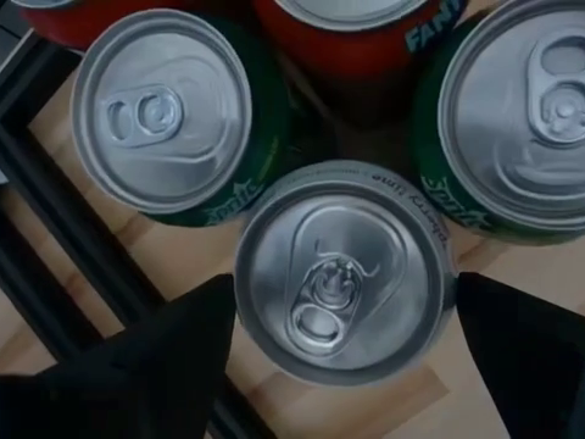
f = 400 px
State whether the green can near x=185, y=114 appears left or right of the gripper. Left
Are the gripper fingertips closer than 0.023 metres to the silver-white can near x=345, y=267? Yep
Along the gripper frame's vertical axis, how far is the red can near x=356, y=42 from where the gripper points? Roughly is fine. 0.06 metres up
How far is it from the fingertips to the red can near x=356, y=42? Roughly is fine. 0.07 metres
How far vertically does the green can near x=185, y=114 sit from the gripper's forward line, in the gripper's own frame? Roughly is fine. 0.05 metres up
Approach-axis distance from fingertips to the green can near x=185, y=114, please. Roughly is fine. 0.01 metres
